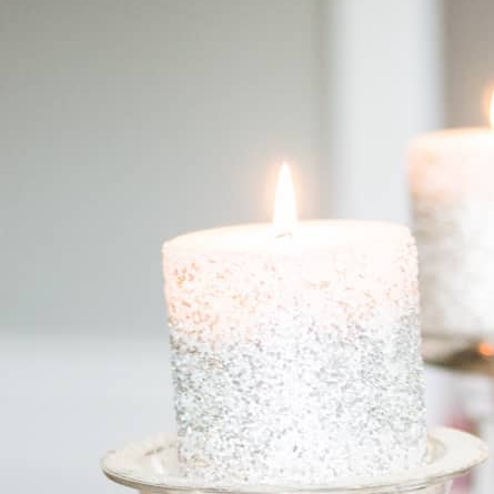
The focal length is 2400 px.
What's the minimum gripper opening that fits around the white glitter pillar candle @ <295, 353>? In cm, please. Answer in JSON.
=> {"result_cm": 7.9}
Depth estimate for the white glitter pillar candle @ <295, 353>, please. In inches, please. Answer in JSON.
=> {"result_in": 29.3}
